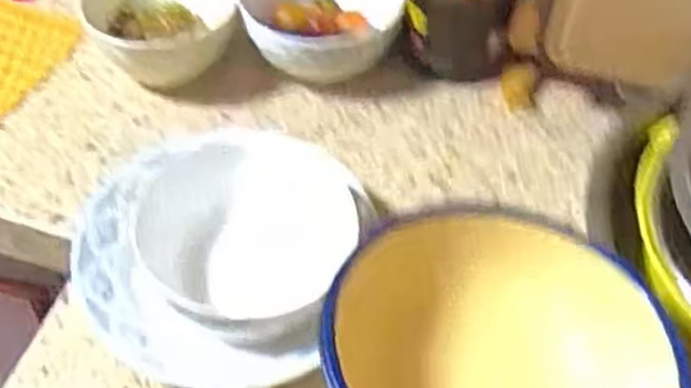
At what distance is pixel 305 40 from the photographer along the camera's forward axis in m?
0.671

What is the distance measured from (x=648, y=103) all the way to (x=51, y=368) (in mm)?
462

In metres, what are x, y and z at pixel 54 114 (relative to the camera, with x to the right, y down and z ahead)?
(-0.237, -0.065, 0.694)

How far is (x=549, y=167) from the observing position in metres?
0.675

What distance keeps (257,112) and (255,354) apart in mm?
244

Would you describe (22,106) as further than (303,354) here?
Yes

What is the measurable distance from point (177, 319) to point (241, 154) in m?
0.131

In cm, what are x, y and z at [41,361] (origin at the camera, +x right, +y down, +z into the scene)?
(-19.7, 10.9, 54.9)

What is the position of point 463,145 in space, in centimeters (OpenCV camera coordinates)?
(9.3, -3.8, 69.4)

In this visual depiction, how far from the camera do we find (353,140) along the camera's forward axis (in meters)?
0.696

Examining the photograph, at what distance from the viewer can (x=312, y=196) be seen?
2.008ft

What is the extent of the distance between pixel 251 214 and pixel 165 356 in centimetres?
12.9

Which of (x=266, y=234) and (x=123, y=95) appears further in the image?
(x=123, y=95)

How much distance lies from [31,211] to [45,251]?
0.041 metres

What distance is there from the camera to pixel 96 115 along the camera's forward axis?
0.694 meters

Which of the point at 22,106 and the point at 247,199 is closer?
the point at 247,199

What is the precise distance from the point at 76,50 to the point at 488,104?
35.2 cm

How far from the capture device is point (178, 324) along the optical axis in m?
0.534

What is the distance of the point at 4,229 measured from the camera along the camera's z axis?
64.4 centimetres

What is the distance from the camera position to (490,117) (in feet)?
2.304

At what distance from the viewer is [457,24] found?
705 mm

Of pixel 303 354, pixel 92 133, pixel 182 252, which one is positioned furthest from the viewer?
pixel 92 133

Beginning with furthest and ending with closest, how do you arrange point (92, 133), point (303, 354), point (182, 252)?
1. point (92, 133)
2. point (182, 252)
3. point (303, 354)
